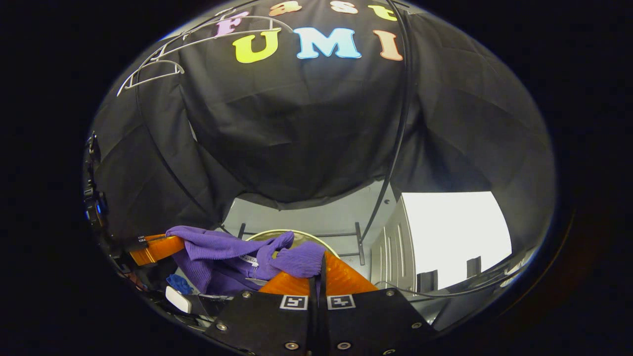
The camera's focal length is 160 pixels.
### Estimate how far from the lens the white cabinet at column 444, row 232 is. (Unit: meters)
0.320 m

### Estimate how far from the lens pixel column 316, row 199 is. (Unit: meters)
1.217 m

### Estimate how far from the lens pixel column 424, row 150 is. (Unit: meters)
0.881 m

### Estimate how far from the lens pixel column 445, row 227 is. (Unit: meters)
0.331 m

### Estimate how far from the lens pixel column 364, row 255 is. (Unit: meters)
0.865 m

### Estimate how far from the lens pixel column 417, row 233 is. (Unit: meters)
0.338 m

